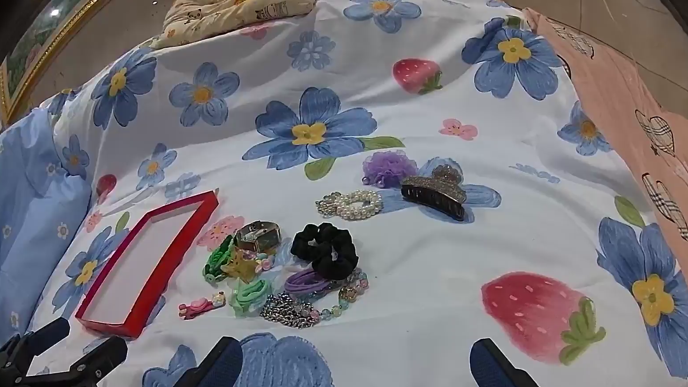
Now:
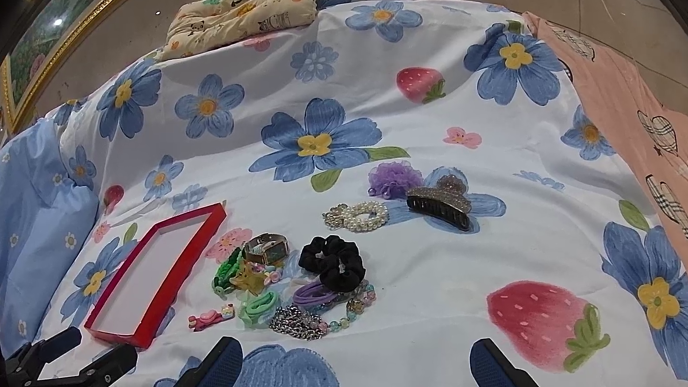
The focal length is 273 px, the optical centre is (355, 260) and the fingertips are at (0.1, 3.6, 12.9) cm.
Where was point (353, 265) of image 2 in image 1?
[346, 253]
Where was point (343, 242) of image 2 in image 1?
[336, 230]
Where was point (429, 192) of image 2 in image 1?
[424, 181]
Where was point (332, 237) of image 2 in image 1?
[325, 225]
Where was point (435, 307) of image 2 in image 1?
[429, 297]
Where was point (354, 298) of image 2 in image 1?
[347, 286]
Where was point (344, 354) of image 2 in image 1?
[337, 343]
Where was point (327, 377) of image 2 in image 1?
[319, 366]
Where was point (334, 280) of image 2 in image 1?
[326, 268]
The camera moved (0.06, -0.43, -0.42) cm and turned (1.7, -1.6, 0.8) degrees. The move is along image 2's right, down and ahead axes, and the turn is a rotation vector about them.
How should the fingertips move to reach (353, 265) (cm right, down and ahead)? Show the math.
In image 1: (346, 253)
Lens distortion: small
Without the rotation = (346, 253) rotated by (-1.7, 1.6, -0.8) degrees = (354, 261)
Parallax in y = 261 − 265 = -4 px, too small to triangulate
Depth ≈ 26.5 cm
Right of the camera = (x − centre x) × depth ÷ focal length = (353 − 355) × 26.5 ÷ 273 = -0.2 cm
Down from the camera = (y − centre y) × depth ÷ focal length = (265 − 260) × 26.5 ÷ 273 = 0.5 cm
Offset = (right, down, depth) − fingertips = (-0.2, 0.5, 26.5) − (0.1, 3.6, 12.9) = (-0.3, -3.1, 13.6) cm
Between the fingers? no
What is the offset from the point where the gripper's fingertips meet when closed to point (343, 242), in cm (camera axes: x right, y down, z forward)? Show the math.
In image 1: (336, 230)
Lens distortion: small
Without the rotation = (336, 230) rotated by (-1.7, 1.6, -0.8) degrees = (343, 238)
Parallax in y = 238 − 242 = -4 px, too small to triangulate
Depth ≈ 28.9 cm
Right of the camera = (x − centre x) × depth ÷ focal length = (343 − 355) × 28.9 ÷ 273 = -1.3 cm
Down from the camera = (y − centre y) × depth ÷ focal length = (242 − 260) × 28.9 ÷ 273 = -1.9 cm
Offset = (right, down, depth) − fingertips = (-1.3, -1.9, 28.9) − (0.1, 3.6, 12.9) = (-1.4, -5.5, 16.0) cm
Between the fingers? no
